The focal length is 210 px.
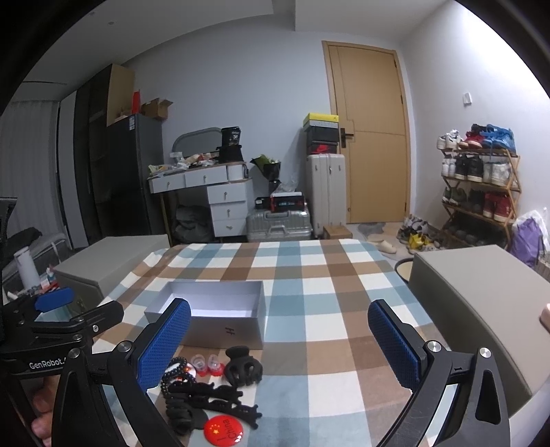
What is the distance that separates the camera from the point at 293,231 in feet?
5.028

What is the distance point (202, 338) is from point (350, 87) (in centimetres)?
241.4

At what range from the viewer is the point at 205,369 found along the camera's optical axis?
0.765 feet

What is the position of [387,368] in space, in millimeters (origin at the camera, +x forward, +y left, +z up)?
(215, -141, -170)

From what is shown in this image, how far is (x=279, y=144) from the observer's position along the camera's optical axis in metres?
1.973

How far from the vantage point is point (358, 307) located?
0.347 meters

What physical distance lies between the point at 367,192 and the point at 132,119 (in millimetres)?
2544

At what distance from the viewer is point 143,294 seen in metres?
0.413

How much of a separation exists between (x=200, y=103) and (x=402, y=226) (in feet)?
8.150

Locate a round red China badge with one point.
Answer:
[223, 430]

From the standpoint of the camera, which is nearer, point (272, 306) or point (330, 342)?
point (330, 342)

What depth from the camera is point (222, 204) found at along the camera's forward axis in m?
1.739

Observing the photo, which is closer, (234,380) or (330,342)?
(234,380)

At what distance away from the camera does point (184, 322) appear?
0.320ft

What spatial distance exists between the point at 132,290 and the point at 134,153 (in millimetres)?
1769

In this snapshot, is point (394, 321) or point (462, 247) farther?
point (462, 247)

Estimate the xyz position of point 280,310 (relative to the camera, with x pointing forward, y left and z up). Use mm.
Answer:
(363, 0, -127)

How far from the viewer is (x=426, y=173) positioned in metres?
1.773
